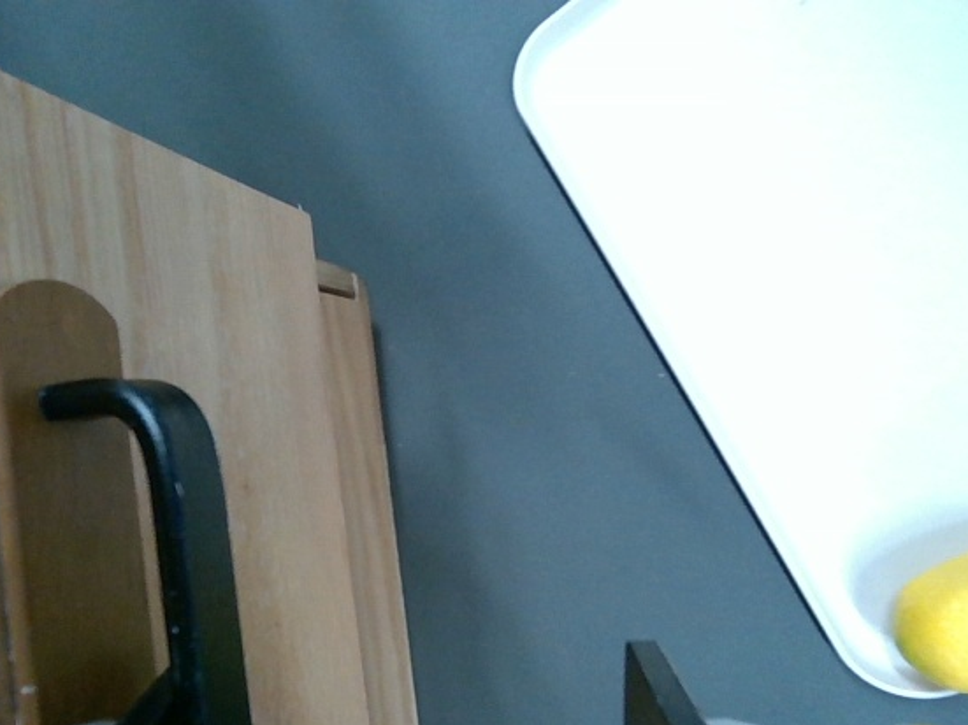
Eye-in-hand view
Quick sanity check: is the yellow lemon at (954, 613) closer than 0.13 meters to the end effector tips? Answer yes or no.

No

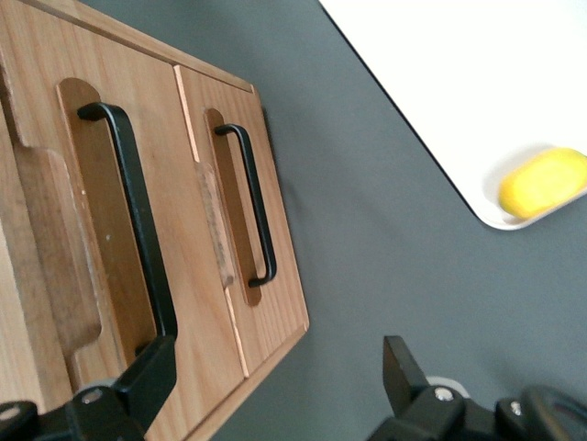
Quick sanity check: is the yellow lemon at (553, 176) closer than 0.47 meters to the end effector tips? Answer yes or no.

Yes

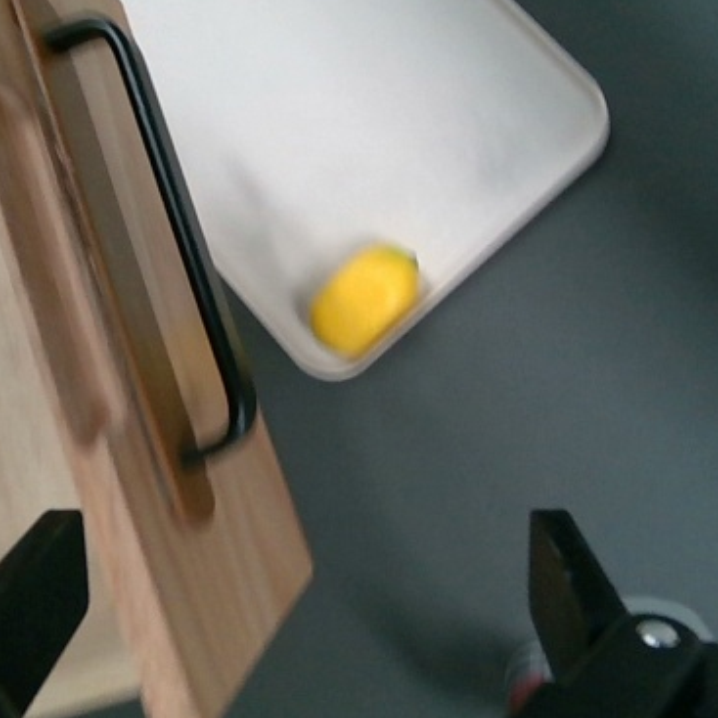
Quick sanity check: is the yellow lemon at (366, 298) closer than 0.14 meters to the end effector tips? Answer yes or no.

No

